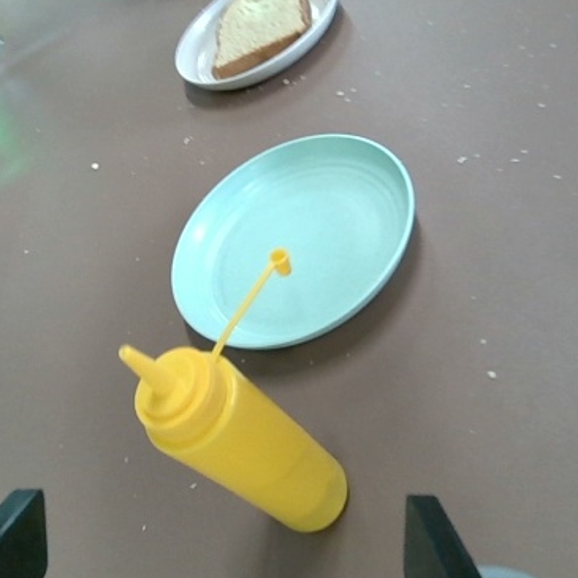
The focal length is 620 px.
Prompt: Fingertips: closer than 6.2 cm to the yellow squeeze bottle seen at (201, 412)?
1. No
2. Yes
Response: 1.

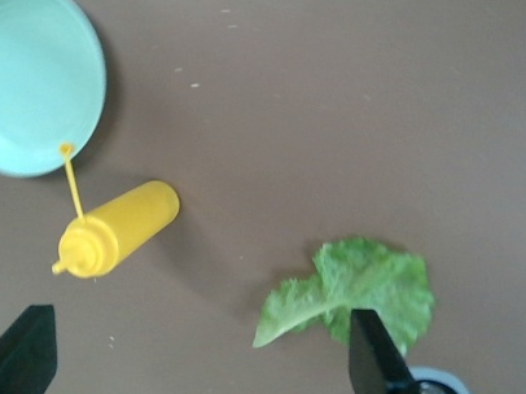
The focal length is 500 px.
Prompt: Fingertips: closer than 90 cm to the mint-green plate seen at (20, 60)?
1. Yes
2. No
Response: 1.

